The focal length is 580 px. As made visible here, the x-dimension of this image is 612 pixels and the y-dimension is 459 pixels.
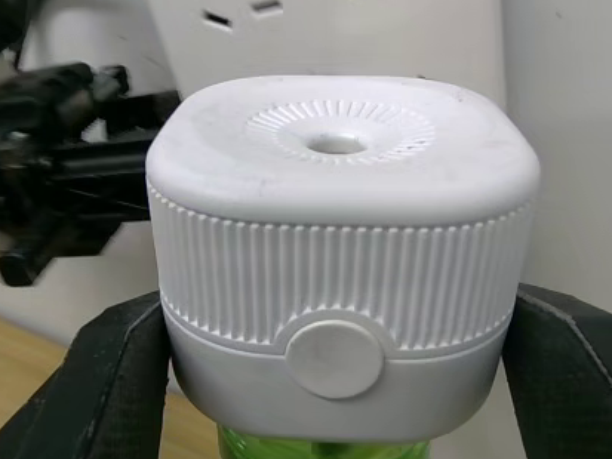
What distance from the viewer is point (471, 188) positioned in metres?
0.07

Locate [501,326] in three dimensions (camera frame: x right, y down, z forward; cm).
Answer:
(2.9, 1.4, 8.6)

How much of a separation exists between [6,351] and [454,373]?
1.532ft

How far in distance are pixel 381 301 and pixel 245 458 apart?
4.3 cm

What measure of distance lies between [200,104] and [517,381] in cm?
7.1

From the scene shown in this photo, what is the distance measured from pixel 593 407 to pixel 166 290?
0.194ft

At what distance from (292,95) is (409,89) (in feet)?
0.07

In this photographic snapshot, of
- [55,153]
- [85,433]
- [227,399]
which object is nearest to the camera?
[85,433]

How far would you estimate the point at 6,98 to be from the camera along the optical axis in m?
0.18

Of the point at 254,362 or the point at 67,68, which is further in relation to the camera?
the point at 67,68

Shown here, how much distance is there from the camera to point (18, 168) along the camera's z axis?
0.17 meters

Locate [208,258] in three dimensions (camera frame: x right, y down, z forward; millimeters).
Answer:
(-13, 4, 77)

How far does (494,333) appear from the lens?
0.09 metres

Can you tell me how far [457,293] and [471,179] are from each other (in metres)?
0.01

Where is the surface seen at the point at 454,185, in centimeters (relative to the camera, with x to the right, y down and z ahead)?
(1.9, -0.5, 7.4)

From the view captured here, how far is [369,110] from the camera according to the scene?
101 millimetres

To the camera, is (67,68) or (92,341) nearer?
(92,341)

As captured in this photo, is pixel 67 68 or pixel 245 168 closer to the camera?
pixel 245 168

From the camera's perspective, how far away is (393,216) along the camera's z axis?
72 millimetres

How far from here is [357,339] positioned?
0.253 feet

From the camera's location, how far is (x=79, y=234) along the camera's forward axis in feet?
0.61

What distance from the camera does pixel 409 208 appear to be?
2.84 inches

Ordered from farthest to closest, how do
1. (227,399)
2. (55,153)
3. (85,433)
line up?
(55,153) > (227,399) > (85,433)
